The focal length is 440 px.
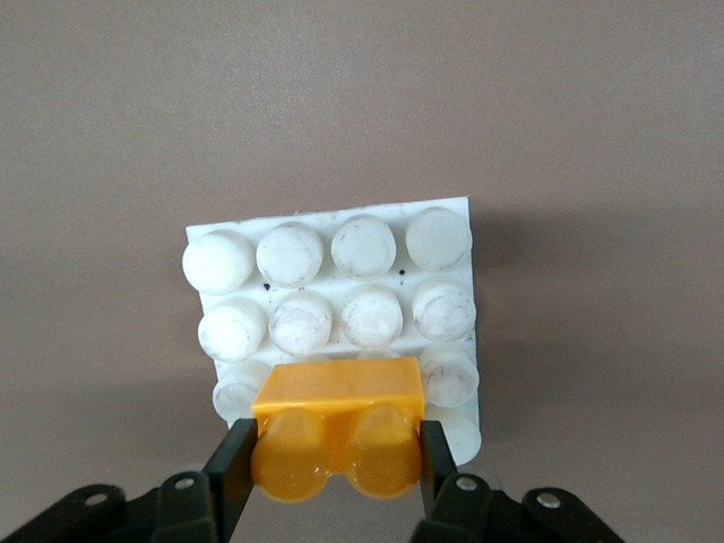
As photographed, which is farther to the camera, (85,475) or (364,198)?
(85,475)

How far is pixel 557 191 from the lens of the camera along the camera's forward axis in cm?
19.8

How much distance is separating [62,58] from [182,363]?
0.484 feet

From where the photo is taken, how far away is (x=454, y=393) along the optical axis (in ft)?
0.64

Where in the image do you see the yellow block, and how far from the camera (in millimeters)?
(338,437), 156 millimeters

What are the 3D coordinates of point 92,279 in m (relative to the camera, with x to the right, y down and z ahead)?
(-0.133, 0.002, 0.212)

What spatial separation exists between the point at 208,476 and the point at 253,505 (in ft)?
0.49

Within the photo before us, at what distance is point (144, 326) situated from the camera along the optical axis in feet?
0.72

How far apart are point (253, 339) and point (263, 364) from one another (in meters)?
0.02

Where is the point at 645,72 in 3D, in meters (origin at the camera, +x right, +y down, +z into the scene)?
(0.119, -0.087, 0.185)

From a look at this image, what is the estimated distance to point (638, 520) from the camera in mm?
242

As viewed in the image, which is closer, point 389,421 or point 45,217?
point 389,421

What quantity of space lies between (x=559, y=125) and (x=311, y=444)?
16.6 cm

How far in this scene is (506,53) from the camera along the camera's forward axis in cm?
18.4

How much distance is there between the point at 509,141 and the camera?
0.19m

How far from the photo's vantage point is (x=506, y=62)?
0.18 m

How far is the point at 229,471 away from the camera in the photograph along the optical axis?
12.5 cm

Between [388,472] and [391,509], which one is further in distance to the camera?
[391,509]
